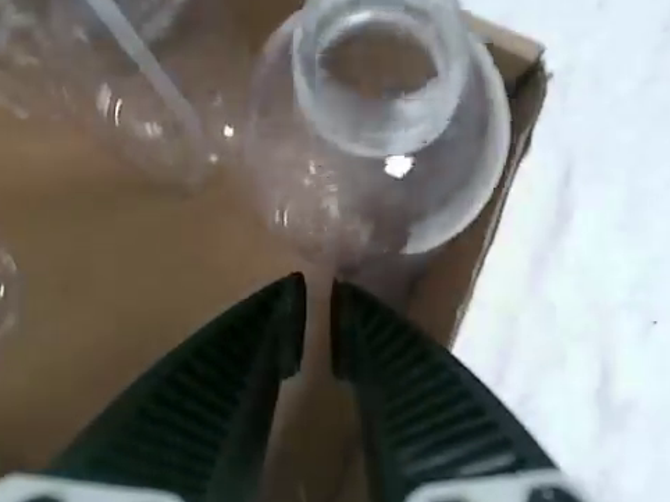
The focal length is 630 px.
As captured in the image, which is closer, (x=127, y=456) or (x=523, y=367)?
(x=127, y=456)

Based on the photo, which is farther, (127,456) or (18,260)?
(18,260)

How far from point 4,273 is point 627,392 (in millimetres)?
185

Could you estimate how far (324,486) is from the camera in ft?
0.587

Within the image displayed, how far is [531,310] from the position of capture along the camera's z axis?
18.3 centimetres

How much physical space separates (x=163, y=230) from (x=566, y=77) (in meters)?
0.135

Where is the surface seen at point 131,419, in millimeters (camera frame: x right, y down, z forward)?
(-31, 25, 96)

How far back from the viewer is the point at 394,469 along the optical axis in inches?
3.47

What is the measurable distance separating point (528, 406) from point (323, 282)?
6.9 cm

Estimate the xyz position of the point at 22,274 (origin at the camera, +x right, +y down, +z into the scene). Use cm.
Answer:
(-9.3, 0.7, 19.1)

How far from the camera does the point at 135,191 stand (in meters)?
0.195

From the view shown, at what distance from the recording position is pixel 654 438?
177mm

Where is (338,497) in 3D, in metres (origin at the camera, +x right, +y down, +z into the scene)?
(0.001, 0.068, 0.175)

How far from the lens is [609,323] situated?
183mm

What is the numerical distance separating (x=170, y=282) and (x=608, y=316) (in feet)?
0.426

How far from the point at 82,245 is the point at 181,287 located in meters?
0.033

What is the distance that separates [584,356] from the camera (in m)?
0.181

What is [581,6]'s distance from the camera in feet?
0.658

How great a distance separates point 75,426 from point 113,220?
61 millimetres

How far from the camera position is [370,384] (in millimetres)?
107

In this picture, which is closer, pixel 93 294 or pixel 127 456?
pixel 127 456
